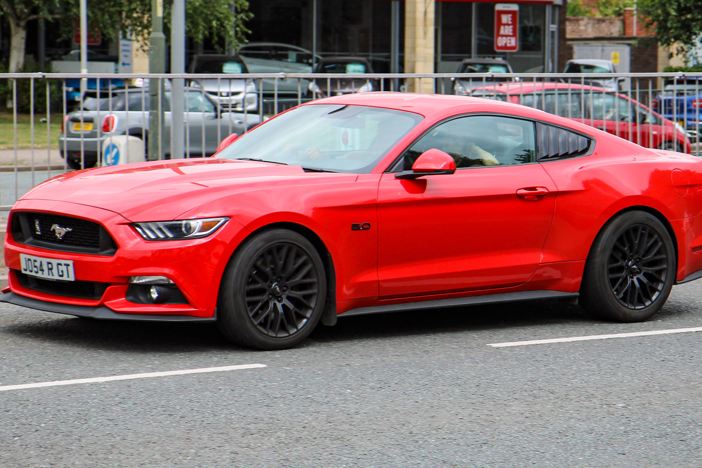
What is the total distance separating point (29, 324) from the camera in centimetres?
837

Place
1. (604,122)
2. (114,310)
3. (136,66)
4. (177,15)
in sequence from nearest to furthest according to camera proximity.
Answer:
1. (114,310)
2. (604,122)
3. (177,15)
4. (136,66)

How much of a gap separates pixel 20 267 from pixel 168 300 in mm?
1122

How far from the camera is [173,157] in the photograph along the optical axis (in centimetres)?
1097

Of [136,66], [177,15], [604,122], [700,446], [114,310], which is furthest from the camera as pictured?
[136,66]

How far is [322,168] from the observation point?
799 centimetres

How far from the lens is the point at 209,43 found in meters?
46.2

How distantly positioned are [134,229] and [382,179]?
1.60m

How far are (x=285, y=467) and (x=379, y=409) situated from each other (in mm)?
1099

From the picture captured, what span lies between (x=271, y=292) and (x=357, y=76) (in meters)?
4.68

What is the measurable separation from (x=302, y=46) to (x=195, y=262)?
40.8 meters

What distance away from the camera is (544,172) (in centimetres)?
844

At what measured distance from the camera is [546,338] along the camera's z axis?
8154 millimetres

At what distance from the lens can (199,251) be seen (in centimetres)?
718

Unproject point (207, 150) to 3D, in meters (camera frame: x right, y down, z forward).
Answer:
(-1.26, -0.74, 10.99)

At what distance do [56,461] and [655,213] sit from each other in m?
5.05

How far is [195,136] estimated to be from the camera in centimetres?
1102

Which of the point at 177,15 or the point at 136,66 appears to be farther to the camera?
the point at 136,66

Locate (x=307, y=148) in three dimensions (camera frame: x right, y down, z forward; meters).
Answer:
(-0.29, -0.57, 8.25)

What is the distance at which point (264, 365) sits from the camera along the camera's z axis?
7148 mm

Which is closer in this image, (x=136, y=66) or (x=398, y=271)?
(x=398, y=271)

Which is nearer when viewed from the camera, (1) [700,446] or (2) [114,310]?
(1) [700,446]

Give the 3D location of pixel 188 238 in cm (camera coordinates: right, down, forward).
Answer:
(-94, 3, 720)
